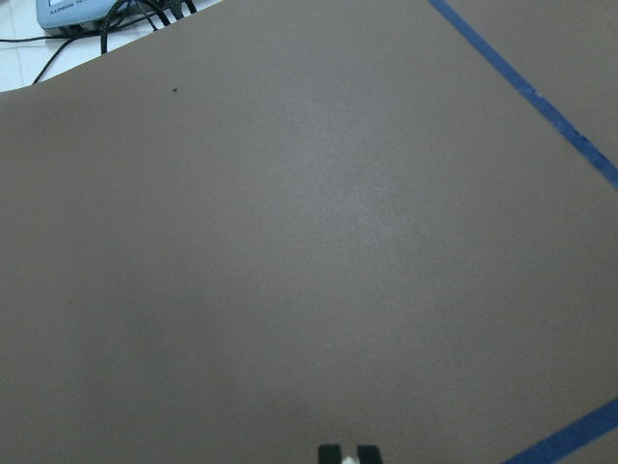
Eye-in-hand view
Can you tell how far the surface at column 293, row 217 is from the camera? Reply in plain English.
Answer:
From where the picture was taken, the surface at column 293, row 217 is about 280 mm away.
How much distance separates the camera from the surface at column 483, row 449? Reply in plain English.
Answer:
As far as I can tell, the surface at column 483, row 449 is 207 mm from the camera.
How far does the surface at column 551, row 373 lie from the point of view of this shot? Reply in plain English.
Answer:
The camera sees the surface at column 551, row 373 at a depth of 217 mm.
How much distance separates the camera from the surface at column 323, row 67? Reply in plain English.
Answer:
The surface at column 323, row 67 appears at a camera distance of 337 mm.
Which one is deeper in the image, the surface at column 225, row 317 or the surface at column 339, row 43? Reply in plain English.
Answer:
Of the two, the surface at column 339, row 43 and the surface at column 225, row 317, the farther is the surface at column 339, row 43.
